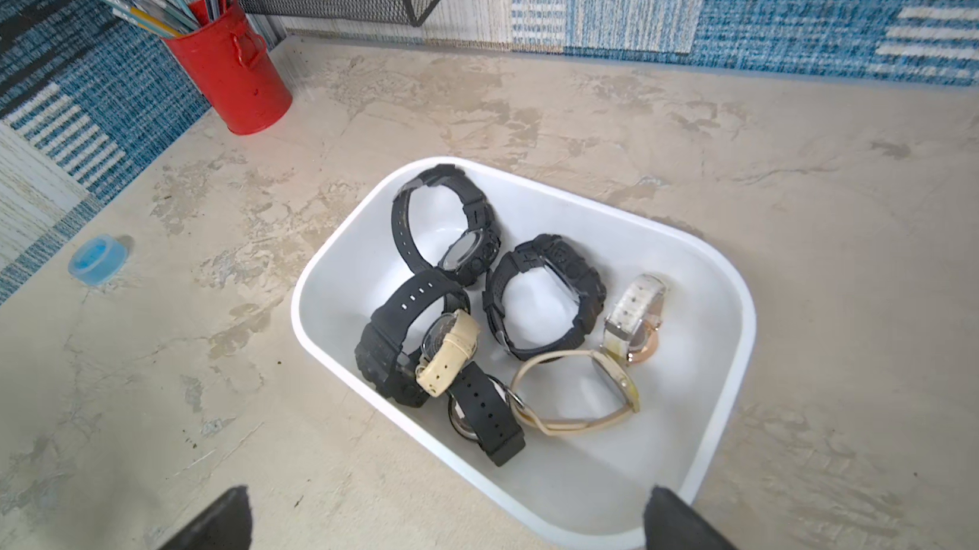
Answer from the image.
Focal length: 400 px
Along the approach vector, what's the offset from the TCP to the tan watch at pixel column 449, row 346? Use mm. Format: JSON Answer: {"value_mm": 127}
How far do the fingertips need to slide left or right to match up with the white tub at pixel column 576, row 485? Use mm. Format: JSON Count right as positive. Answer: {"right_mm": 72}
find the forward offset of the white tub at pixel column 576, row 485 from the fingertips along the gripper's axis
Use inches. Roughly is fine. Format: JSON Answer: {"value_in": 4}
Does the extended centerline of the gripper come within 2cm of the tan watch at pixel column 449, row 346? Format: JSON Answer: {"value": false}
